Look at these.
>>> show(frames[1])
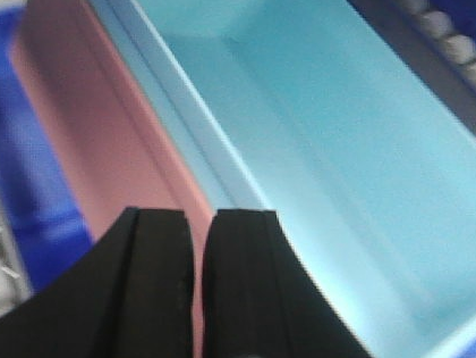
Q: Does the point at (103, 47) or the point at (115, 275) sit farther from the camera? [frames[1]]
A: point at (103, 47)
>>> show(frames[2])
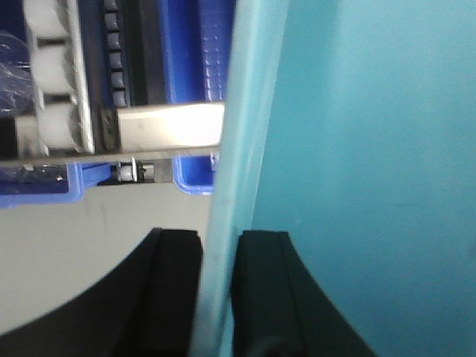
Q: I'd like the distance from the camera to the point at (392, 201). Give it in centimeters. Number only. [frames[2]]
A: 18.2
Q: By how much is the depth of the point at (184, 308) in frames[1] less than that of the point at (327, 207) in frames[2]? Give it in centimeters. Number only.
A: 9.4
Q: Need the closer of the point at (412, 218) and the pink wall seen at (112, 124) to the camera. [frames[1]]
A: pink wall seen at (112, 124)
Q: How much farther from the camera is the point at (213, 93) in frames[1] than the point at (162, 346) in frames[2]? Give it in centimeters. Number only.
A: 36.5
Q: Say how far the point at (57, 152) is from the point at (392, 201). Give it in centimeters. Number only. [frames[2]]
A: 20.8
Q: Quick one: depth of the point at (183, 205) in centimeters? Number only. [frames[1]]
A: 28.9
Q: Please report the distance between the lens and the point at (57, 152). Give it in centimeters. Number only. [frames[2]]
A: 27.8
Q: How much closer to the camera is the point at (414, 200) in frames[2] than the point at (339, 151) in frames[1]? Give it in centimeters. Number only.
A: 25.3
